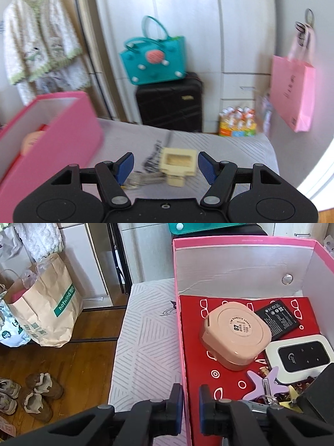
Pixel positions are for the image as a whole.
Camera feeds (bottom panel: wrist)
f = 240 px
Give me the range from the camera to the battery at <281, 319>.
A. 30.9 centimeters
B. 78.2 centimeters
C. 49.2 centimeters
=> A
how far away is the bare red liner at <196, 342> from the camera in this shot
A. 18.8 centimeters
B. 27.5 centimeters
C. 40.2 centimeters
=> B
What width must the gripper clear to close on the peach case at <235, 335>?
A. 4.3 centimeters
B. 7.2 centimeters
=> B
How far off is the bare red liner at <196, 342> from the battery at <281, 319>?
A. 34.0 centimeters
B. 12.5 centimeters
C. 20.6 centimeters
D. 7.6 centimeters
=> B
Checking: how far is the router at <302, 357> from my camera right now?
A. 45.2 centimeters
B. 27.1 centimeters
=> B
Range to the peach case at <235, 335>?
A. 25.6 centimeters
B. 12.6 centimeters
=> A
